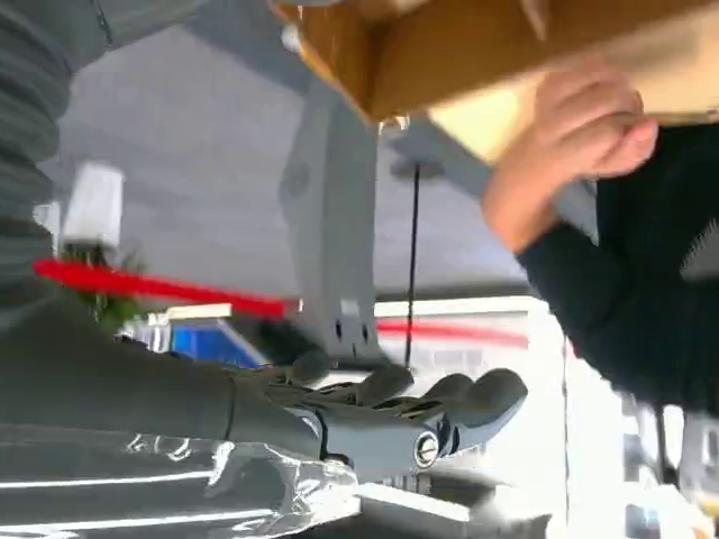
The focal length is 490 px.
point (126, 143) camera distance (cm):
238.2
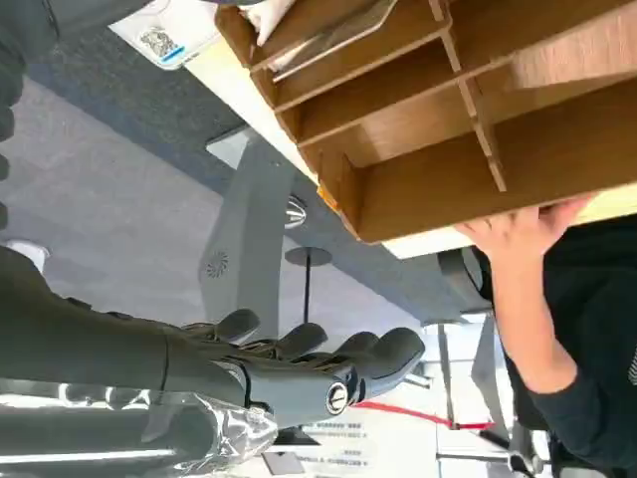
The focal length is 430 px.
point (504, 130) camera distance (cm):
27.6
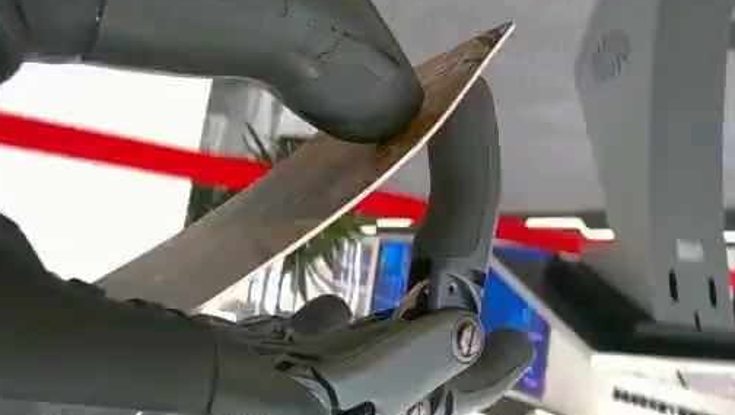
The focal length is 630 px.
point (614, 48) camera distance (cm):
113.2
